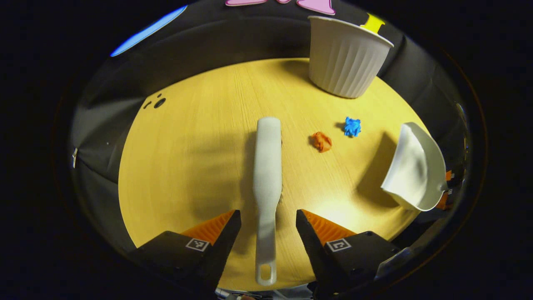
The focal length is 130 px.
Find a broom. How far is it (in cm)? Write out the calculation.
Location: (266, 183)
Endpoints: (255, 201), (279, 201)
Size in pixels = 279 - 255 = 24 px
Real size ~ 2.6 cm
Depth = focal length * real size / size in pixels = 130 * 2.6 / 24 = 14.1 cm
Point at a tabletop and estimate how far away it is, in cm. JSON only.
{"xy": [195, 158], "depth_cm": 23.1}
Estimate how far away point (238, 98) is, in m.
0.292
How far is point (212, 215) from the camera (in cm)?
18.7
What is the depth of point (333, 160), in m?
0.218
